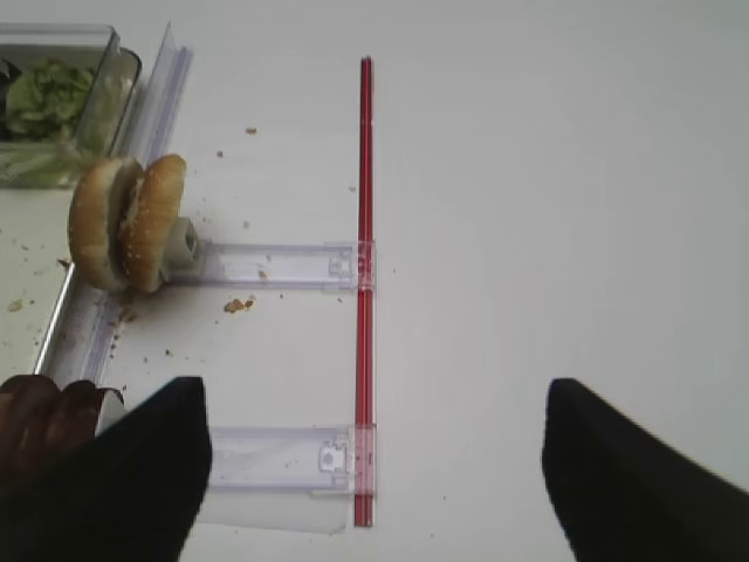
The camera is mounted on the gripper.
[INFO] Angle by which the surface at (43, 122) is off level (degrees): 23
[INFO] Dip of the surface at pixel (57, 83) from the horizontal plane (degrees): 10
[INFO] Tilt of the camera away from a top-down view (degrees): 32
